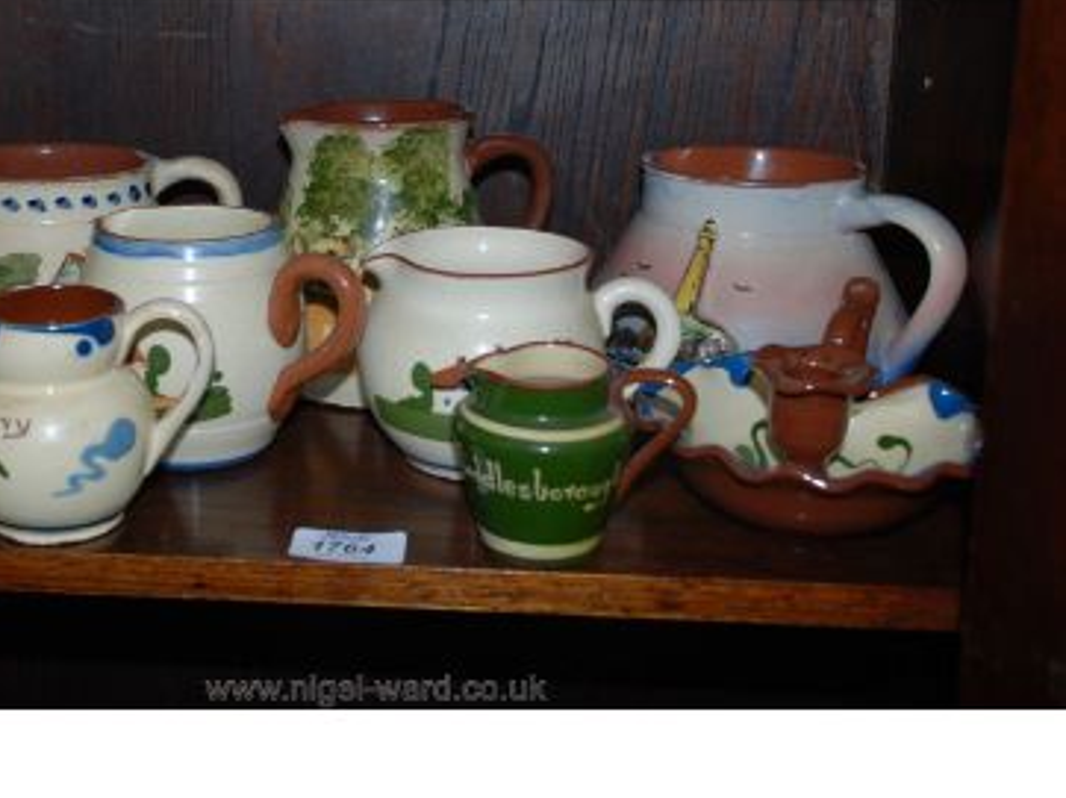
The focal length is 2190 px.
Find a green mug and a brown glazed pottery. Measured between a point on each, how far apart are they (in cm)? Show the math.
Green mug: at (552, 446), depth ≈ 88.1 cm
Brown glazed pottery: at (817, 437), depth ≈ 91.4 cm
Offset across the image ≈ 11.3 cm
Depth offset = 91.4 - 88.1 = 3.3 cm
Total distance = sqrt(offset across the image^2 + depth offset^2) = sqrt(11.3^2 + 3.3^2) = 11.8 cm
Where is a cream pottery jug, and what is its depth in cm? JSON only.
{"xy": [778, 251], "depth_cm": 98.5}
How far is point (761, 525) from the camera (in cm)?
92.6
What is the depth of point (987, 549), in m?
0.864
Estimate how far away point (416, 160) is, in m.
1.037
